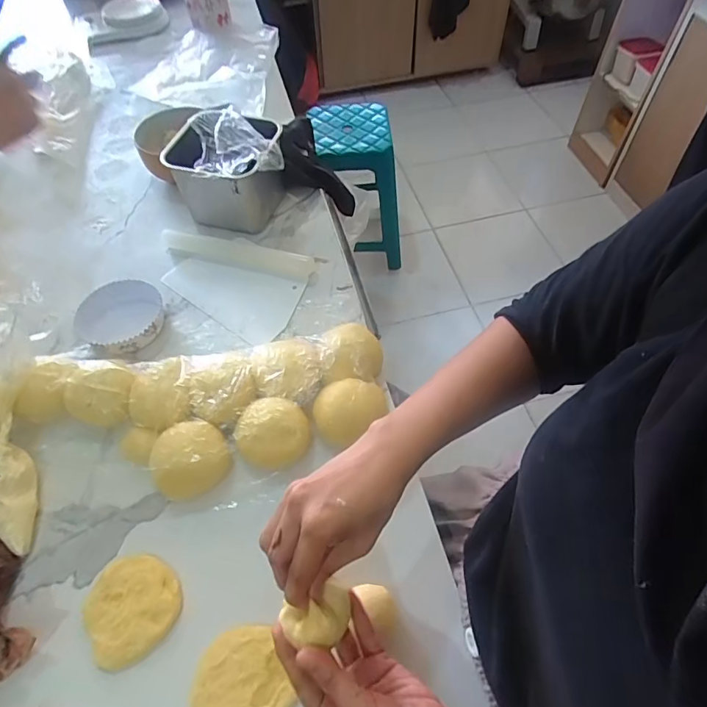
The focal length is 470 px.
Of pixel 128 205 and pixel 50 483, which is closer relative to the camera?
pixel 50 483

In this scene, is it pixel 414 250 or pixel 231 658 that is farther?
pixel 414 250

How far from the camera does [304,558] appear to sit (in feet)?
0.960

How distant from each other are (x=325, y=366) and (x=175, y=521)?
0.701 ft

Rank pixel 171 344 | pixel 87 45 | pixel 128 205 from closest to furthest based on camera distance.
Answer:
pixel 171 344 → pixel 128 205 → pixel 87 45

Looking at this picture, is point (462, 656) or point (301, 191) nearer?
point (462, 656)

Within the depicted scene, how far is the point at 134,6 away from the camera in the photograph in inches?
40.07

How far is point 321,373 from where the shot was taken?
495mm

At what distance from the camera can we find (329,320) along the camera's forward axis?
60.2 centimetres

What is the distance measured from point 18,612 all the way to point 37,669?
0.180 ft

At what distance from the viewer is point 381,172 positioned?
4.666 feet

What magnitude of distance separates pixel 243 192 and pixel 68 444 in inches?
14.23

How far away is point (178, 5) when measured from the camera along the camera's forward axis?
108.7cm

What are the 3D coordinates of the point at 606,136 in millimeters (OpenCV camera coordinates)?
(1015, -871, 1896)

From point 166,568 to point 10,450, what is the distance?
201 millimetres

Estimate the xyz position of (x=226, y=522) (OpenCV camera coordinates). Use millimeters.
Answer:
(-124, 166, 464)

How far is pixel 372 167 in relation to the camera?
1413 millimetres

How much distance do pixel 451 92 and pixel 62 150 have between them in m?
2.081

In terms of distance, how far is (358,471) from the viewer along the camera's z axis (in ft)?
1.031

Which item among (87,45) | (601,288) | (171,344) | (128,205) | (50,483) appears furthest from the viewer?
(87,45)

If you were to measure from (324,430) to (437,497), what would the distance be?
0.191m

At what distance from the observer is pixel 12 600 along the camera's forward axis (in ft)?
1.412

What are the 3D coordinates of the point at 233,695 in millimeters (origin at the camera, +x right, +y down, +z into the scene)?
(-97, 275, 381)
